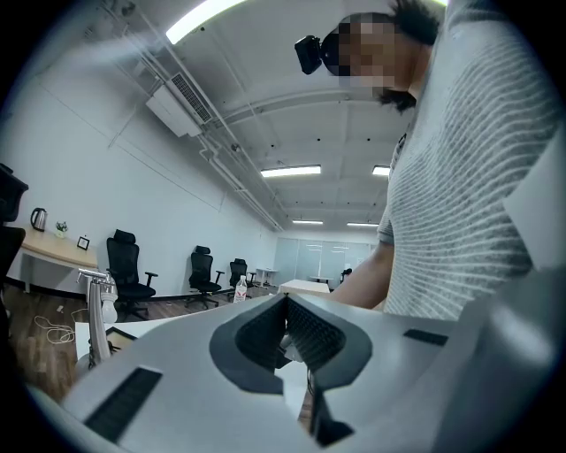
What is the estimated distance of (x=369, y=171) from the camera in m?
2.80

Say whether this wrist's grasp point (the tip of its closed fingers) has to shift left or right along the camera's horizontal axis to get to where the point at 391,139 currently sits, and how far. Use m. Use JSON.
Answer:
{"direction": "right", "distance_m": 2.045}

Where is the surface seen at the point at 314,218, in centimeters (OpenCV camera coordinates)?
(130.4, -27.3, 547.0)

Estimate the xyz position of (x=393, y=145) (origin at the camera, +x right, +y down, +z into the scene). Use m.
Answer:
(2.181, -1.572, 1.967)

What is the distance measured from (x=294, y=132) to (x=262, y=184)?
182.7 centimetres

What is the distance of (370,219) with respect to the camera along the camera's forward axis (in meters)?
4.95

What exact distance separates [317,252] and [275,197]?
2.58 m

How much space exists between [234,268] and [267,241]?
7.057ft

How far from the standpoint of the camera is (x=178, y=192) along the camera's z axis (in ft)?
6.68

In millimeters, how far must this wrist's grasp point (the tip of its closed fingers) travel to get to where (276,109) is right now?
2465

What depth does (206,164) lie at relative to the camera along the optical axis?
2.54m

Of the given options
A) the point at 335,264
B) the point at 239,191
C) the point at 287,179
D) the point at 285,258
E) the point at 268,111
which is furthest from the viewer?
the point at 285,258

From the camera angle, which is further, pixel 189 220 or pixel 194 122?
pixel 189 220

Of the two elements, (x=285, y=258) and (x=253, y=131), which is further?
(x=285, y=258)

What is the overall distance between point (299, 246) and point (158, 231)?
4.47 m

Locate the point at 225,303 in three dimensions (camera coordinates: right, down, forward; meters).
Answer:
(-1.267, 1.716, 2.536)

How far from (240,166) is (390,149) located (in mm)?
3283

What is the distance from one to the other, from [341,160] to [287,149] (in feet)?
4.08

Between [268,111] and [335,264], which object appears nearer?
[268,111]

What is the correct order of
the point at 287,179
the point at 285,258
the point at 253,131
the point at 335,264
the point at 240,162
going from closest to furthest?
the point at 253,131
the point at 240,162
the point at 287,179
the point at 335,264
the point at 285,258

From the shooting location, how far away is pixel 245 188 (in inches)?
118.60

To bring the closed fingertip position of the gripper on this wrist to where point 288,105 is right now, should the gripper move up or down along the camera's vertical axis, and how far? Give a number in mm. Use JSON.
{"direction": "up", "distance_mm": 1890}

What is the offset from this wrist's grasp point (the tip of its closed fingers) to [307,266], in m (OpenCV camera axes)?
(0.890, 1.515, 4.673)

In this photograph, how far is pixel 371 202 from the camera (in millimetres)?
4011

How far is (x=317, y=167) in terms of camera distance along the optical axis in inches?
83.56

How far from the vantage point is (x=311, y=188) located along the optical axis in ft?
12.93

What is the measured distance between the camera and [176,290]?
1.99 m
